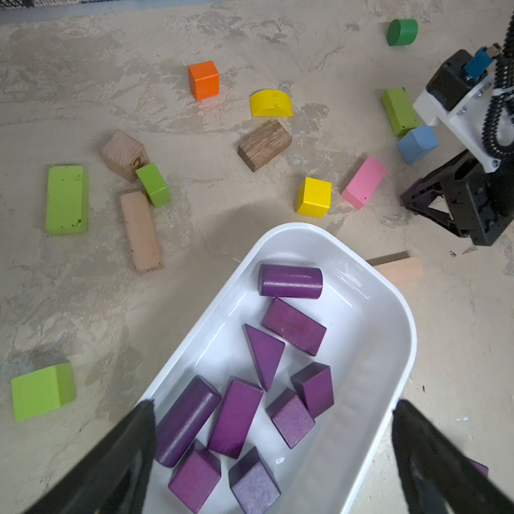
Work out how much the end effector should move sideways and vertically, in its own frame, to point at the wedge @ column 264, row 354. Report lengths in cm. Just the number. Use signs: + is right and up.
(-1.0, -10.1)
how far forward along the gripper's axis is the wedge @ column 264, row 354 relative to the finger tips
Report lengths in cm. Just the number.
12.2
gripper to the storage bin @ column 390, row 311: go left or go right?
right
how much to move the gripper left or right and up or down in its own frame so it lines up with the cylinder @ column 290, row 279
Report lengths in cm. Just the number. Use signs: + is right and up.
(1.3, -5.8)
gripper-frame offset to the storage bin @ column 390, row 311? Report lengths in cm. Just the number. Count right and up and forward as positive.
(10.5, -7.9, 14.8)
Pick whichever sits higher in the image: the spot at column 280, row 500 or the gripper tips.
the gripper tips
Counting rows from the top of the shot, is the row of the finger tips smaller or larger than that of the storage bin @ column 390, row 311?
larger
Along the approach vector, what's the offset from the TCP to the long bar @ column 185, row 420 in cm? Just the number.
8.2
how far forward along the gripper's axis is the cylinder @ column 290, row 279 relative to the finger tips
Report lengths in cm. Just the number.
16.6
